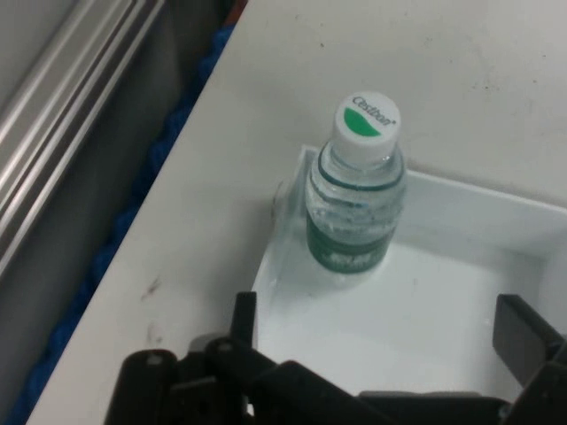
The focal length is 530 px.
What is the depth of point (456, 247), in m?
0.42
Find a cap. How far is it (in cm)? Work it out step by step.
Pixel: (367, 117)
Opposite edges: (366, 91), (366, 163)
Apparent size = 163 - 91 = 72 px
Actual size ≈ 3.6 cm
Depth = focal length × actual size / apparent size = 530 × 3.6 / 72 = 26.5 cm
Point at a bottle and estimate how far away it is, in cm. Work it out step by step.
Pixel: (355, 186)
Opposite edges: (306, 182), (405, 182)
Apparent size = 405 - 306 = 99 px
Actual size ≈ 5.8 cm
Depth = focal length × actual size / apparent size = 530 × 5.8 / 99 = 31.1 cm
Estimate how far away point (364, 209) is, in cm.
30.8
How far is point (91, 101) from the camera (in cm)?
49.8
